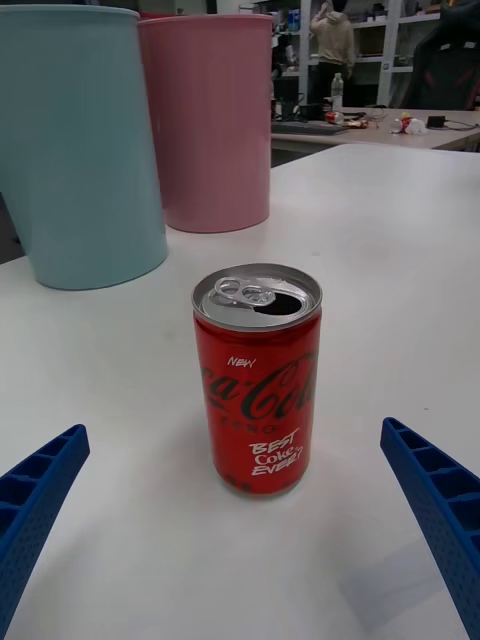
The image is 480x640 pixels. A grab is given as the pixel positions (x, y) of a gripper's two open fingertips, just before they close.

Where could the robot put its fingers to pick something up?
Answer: [[174, 353], [342, 348]]

